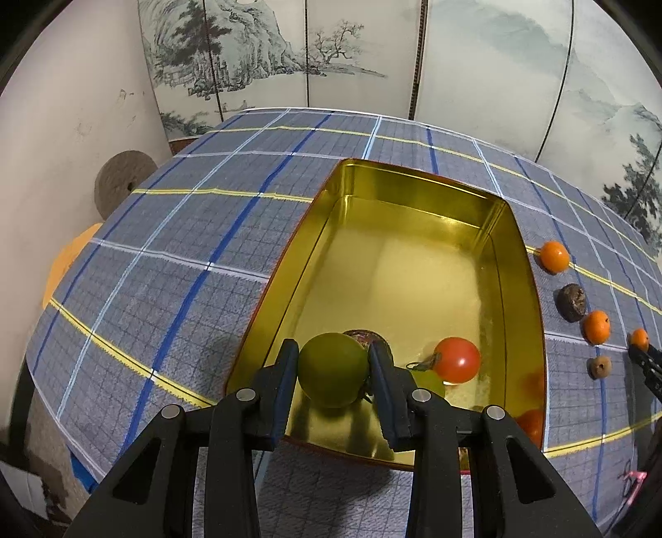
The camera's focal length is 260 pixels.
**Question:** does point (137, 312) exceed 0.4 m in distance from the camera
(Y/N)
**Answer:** N

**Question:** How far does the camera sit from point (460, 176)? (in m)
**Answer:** Close to 0.314 m.

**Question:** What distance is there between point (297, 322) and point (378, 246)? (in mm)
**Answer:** About 100 mm.

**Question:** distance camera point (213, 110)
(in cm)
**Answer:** Somewhere near 101.4 cm.

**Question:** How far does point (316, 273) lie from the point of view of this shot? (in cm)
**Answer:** About 20.5 cm.

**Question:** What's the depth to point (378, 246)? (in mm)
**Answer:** Estimated at 223 mm.

